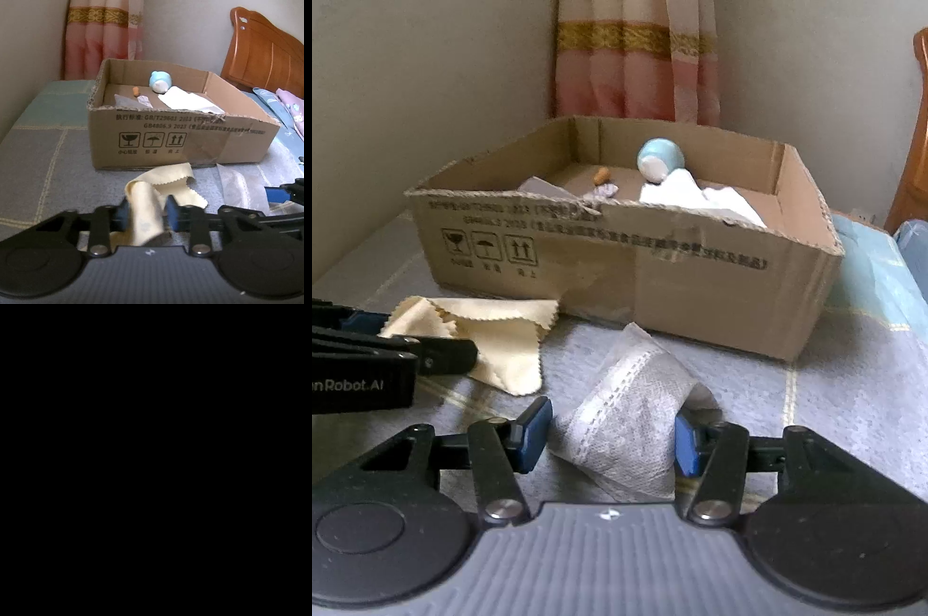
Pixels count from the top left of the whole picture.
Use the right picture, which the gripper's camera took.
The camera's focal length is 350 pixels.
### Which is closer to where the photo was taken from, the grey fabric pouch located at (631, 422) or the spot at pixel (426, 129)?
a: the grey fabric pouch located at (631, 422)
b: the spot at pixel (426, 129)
a

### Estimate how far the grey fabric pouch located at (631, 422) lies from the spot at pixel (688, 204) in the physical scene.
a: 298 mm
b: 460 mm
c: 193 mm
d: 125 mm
c

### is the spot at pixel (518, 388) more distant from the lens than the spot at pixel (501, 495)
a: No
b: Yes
b

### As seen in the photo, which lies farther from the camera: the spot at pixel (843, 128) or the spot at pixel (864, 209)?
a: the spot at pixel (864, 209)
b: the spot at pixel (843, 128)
a

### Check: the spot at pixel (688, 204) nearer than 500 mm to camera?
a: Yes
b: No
a

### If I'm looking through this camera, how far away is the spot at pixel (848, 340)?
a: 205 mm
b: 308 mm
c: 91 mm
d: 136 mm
a

